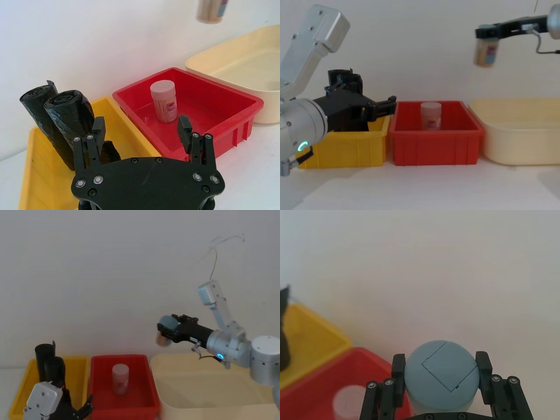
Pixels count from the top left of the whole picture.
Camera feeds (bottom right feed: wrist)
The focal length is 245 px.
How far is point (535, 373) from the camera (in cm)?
31.0
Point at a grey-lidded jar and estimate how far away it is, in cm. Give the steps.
Location: (440, 372)
Endpoints: (404, 377), (479, 375)
Size in the image = √((479 − 404)² + (377 − 375)²) = 75 px
True size ≈ 4.6 cm
Depth = focal length × true size / size in the image = 245 × 4.6 / 75 = 15.0 cm
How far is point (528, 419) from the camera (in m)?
0.122
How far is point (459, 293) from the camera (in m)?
0.340
